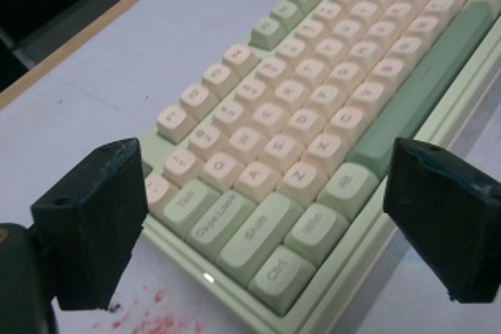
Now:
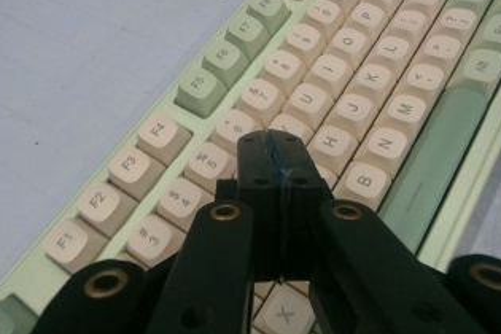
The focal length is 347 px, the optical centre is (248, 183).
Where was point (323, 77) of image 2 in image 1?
[359, 15]
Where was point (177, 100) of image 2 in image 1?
[250, 43]
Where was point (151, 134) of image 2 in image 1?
[232, 56]
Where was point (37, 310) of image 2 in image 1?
[151, 164]
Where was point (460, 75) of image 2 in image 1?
[470, 1]
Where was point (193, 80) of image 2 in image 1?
[262, 25]
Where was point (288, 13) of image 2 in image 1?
out of view
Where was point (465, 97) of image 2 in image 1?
[472, 13]
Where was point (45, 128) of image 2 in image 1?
[153, 87]
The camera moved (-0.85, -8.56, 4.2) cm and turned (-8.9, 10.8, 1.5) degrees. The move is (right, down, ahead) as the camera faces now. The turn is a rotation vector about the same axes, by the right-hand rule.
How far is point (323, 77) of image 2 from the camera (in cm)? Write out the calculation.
Same point in image 1: (359, 15)
Lens distortion: small
With the camera's turn undone = (359, 15) rotated by (8.9, -10.8, -1.5) degrees = (292, -51)
Parallax in y = -51 - 77 = -128 px
Pixels from centre = -51 - 183 = -234 px
Depth = (focal length × move down - pixels from centre × move ahead) / parallax = (347 × (-8.56) - (-234) × 4.2) / (-128) = (-2970.32 - (-982.8)) / (-128) = -1987.52 / (-128) = 15.5 cm
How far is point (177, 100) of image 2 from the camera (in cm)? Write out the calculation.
Same point in image 1: (250, 43)
Lens distortion: small
With the camera's turn undone = (250, 43) rotated by (8.9, -10.8, -1.5) degrees = (176, -27)
Parallax in y = -27 - 100 = -127 px
Pixels from centre = -27 - 183 = -210 px
Depth = (focal length × move down - pixels from centre × move ahead) / parallax = (347 × (-8.56) - (-210) × 4.2) / (-127) = (-2970.32 - (-882)) / (-127) = -2088.32 / (-127) = 16.4 cm
